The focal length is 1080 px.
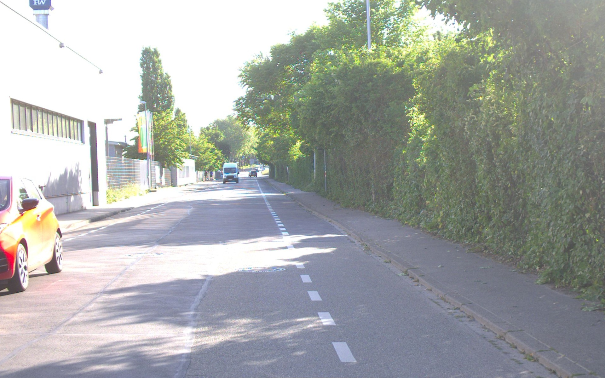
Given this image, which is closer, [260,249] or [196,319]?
[196,319]

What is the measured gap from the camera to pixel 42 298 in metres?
13.0

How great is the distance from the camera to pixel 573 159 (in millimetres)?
12771

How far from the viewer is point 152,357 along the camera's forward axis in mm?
8666

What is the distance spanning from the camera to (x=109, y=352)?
8.84 metres

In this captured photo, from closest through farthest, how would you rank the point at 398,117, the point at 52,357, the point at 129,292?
the point at 52,357
the point at 129,292
the point at 398,117

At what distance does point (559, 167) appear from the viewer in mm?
13414

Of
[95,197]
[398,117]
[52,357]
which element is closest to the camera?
[52,357]

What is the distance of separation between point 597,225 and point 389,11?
25.0 meters

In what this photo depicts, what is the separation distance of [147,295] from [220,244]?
27.7ft

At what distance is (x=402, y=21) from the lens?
37.3 m

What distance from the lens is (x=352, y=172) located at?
44184 millimetres

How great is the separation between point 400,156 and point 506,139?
592 inches

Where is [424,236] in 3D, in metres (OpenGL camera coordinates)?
(2.51, -1.04, -21.92)

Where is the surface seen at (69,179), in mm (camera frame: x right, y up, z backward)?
(-9551, 247, -44650)

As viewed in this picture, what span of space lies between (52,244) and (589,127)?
7463 millimetres

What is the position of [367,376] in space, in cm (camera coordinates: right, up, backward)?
(50, -140, -798)

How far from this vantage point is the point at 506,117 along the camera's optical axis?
623 inches

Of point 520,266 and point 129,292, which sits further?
point 520,266

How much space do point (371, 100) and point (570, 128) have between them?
1888 centimetres

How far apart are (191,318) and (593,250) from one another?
4.77 meters

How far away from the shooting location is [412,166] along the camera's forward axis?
2904 cm
